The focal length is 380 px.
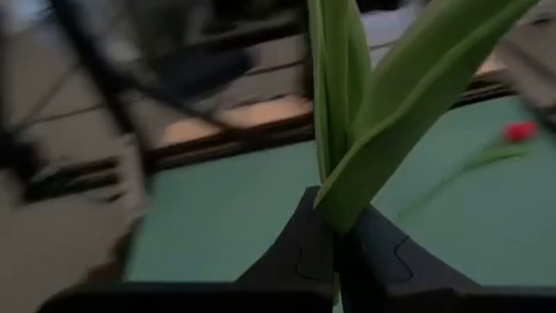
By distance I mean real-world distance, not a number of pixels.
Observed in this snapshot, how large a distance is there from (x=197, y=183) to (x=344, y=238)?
653 mm

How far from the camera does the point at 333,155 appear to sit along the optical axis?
0.292 feet

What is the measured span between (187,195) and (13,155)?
34.4 centimetres

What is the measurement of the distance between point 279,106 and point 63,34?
1.417 feet

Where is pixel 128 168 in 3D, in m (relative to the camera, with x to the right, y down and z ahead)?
(-0.271, 0.021, 0.710)

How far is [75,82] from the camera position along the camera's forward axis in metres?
3.466

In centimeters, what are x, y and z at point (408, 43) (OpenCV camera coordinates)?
(2.6, -2.3, 7.4)

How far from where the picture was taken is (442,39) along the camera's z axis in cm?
7.2

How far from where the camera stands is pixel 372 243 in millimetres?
72

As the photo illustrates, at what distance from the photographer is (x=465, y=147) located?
25.09 inches

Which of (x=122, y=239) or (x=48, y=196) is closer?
(x=122, y=239)

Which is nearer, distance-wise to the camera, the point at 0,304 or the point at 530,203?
the point at 530,203

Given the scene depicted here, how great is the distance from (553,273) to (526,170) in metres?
0.181

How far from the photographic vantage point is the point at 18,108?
331.1cm

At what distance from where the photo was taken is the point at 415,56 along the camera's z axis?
0.074 metres

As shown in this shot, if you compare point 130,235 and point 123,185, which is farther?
point 123,185

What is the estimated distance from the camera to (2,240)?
2.079 m

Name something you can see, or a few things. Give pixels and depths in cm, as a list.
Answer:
- leaves (332, 190): 8.6 cm
